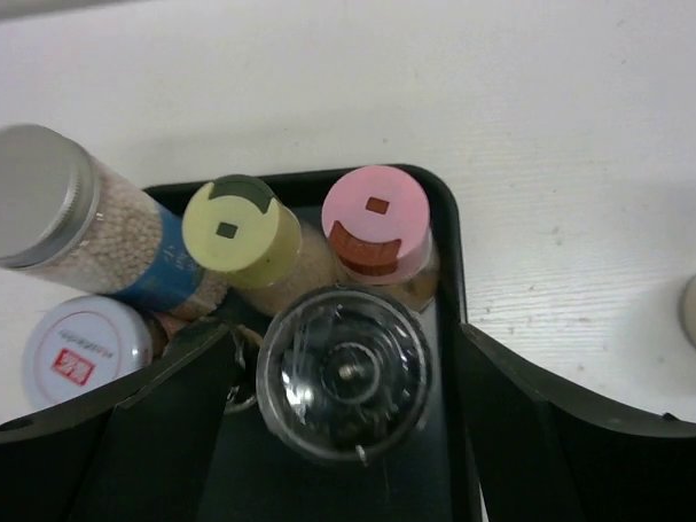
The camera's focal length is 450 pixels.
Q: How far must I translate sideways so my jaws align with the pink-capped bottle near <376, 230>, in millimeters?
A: Roughly 14 mm to the right.
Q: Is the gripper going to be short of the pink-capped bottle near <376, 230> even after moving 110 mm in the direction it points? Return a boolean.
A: false
